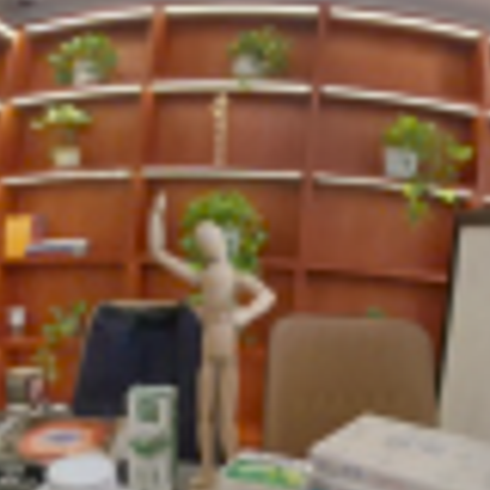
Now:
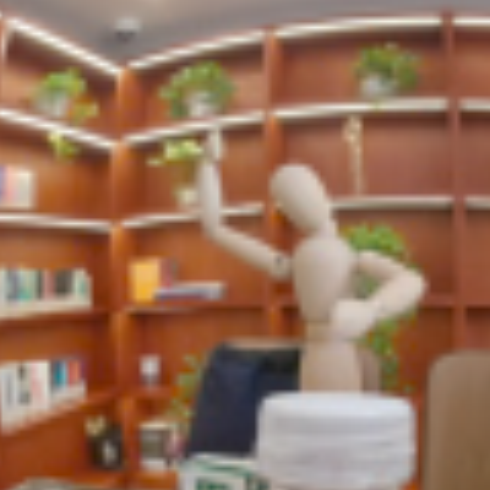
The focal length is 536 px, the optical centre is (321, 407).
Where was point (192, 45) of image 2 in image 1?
[85, 15]
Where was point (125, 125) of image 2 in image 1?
[13, 87]
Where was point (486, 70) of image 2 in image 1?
[352, 59]
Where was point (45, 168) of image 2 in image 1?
out of view
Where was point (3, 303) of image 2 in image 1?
out of view
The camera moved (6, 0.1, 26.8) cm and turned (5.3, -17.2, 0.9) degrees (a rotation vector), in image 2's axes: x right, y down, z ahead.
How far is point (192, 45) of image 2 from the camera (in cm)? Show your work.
Same point in image 1: (85, 15)
Lens distortion: too large to triangulate
Depth by eye ≈ 210.0 cm
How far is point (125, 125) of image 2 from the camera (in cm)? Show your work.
Same point in image 1: (13, 87)
Lens distortion: too large to triangulate
Depth by eye ≈ 229.3 cm
